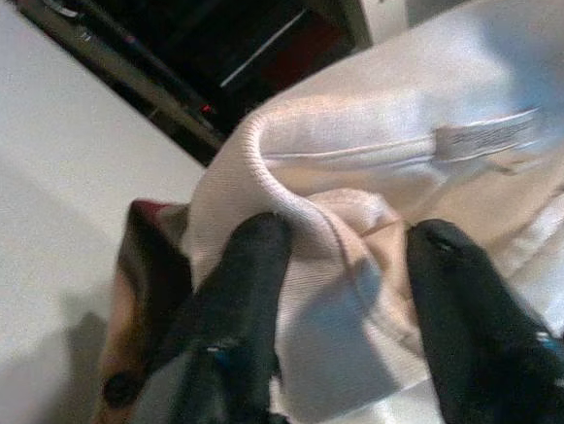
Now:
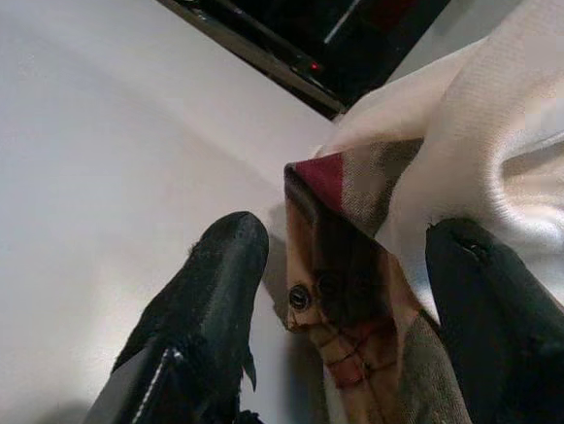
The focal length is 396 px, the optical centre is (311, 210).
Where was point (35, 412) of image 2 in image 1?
out of view
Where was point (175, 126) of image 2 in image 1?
[7, 183]
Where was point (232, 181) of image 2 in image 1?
[74, 255]
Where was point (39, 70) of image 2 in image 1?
out of view
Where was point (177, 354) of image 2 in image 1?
on the gripper
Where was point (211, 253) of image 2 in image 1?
on the gripper
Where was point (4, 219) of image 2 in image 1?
out of view
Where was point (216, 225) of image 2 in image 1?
on the gripper
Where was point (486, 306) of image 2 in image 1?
on the gripper
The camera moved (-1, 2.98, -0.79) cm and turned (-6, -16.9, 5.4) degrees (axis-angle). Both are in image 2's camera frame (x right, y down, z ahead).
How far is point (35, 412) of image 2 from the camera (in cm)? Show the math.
In image 1: out of view, so can't triangulate
Depth by eye ~ 9.5 cm
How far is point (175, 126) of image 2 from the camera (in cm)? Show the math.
In image 1: (7, 183)
Lens distortion: small
With the camera's turn undone = (7, 183) rotated by (6, 16.9, -5.4) degrees = (158, 168)
Disparity in y = 168 - 126 = 42 px
Pixels from centre = 168 - 210 = -42 px
Depth = (focal length * move down - pixels from centre * move ahead) / disparity = (396 * 2.98 - (-42) * (-0.79)) / 42 = (1180.08 - 33.18) / 42 = 1146.9 / 42 = 27.3 cm
